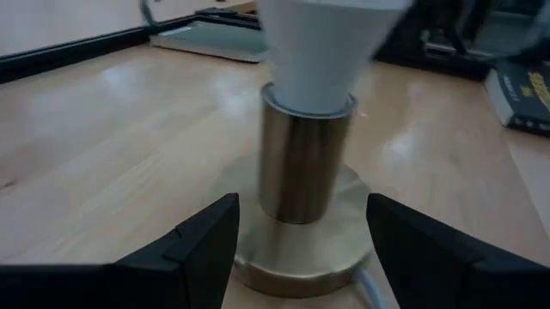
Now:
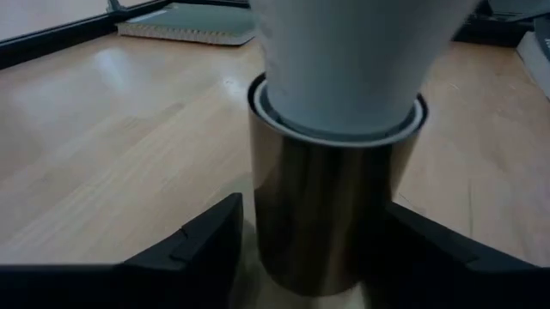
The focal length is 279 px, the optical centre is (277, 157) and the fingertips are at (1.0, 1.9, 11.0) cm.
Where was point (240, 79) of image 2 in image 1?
[255, 91]
